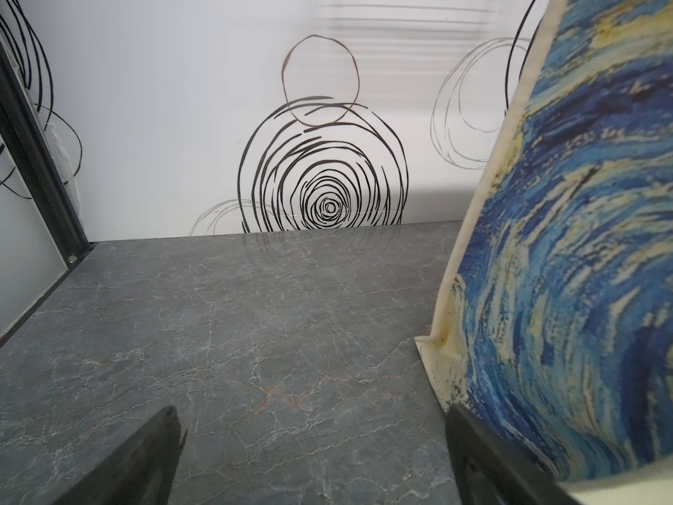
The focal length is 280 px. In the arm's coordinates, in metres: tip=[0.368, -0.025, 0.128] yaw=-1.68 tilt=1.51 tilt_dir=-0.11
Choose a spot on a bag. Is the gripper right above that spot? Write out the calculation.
Bag: pixel (610, 263)
Spot straight below the gripper: below the image
Gap right in the image ≈ 0.122 m
Gap up in the image ≈ 0.041 m
Image right, in the arm's axes = (cos(yaw), sin(yaw)) = (cos(-1.68), sin(-1.68)) = (-0.109, -0.994)
Image up, in the arm's axes = (-sin(yaw), cos(yaw)) = (0.994, -0.109)
Move = gap right × image right + gap up × image up = 0.122 × (-0.109, -0.994) + 0.041 × (0.994, -0.109) = (0.027, -0.126) m
Target = tip + move = (0.368, -0.025) + (0.027, -0.126) = (0.395, -0.151) m
Distance to move = √(0.027² + (-0.126)²) = 0.129 m
Lined up (within 0.02 m)? 0.129 ≥ 0.02, so no
